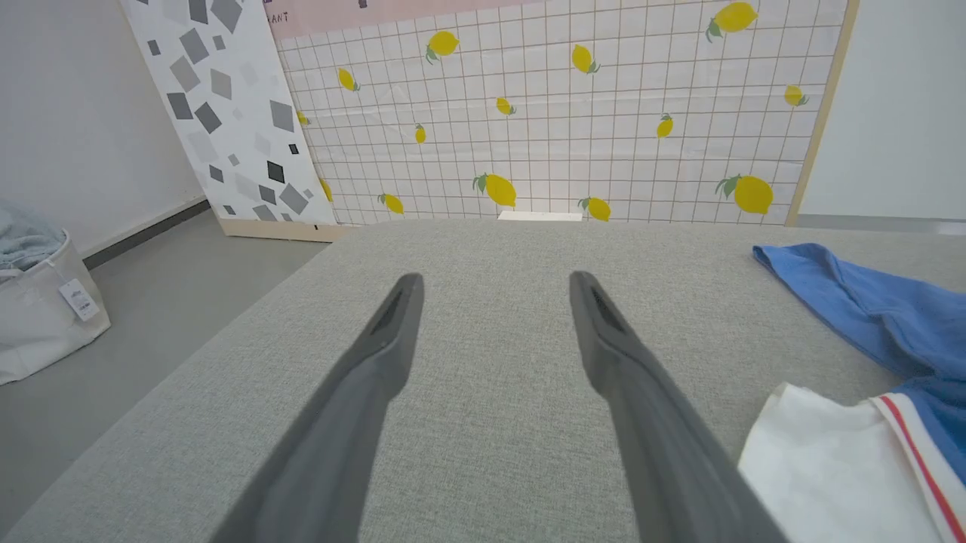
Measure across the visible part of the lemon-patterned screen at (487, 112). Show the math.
True size ≈ 123.4 cm
Opposite edges: (299, 112), (818, 112)
Size in the image = 818 − 299 = 519 px
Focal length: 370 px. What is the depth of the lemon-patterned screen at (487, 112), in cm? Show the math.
Depth = focal length × true size ÷ size in the image = 370 × 123.4 ÷ 519 = 88.0 cm
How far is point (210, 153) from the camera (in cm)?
122.5
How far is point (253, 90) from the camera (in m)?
1.032
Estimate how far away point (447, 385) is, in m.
0.248
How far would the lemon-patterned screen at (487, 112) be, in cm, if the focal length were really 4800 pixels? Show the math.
Depth = focal length × true size ÷ size in the image = 4800 × 123.4 ÷ 519 = 1141.3 cm
